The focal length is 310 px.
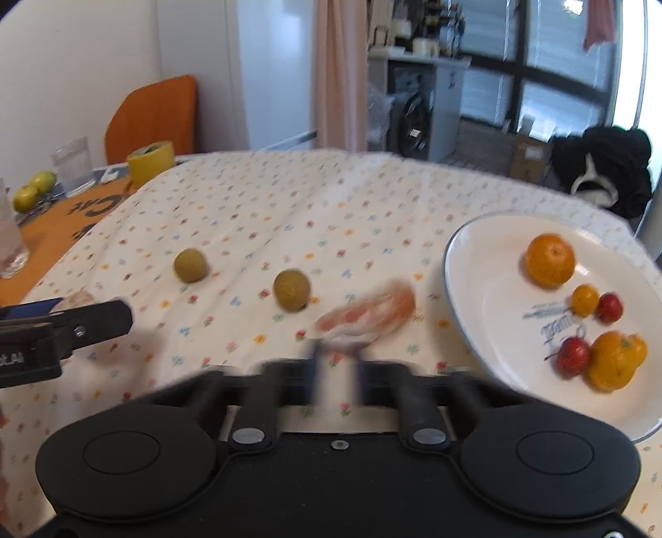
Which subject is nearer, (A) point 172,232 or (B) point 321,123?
(A) point 172,232

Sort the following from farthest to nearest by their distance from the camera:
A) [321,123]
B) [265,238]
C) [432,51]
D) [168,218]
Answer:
[432,51] → [321,123] → [168,218] → [265,238]

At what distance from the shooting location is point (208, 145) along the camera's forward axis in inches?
36.76

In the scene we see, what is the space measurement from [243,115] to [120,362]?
845 millimetres

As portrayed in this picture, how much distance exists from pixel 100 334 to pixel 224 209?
22.1 cm

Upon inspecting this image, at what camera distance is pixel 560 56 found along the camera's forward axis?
1463 mm

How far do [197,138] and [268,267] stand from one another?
970mm

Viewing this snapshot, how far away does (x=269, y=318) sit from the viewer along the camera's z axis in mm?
198

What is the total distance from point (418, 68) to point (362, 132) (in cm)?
72.7

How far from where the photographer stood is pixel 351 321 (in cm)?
16.9

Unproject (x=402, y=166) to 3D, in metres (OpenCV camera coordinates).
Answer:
(0.086, -0.146, 0.398)

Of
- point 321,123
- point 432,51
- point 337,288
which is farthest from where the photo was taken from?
point 432,51

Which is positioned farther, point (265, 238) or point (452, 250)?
point (265, 238)

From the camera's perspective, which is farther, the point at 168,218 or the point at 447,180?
the point at 447,180

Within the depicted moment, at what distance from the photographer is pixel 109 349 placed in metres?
0.169

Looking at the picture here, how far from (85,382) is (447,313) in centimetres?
25.7

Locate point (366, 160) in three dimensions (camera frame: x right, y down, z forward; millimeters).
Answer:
(36, -154, 399)

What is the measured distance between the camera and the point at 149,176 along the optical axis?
382 mm

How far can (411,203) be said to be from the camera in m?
0.316

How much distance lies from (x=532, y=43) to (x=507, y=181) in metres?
2.416

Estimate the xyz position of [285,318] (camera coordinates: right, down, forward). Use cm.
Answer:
(-3.5, 2.9, 19.8)

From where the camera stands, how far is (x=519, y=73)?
1.780m

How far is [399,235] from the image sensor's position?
0.269 metres
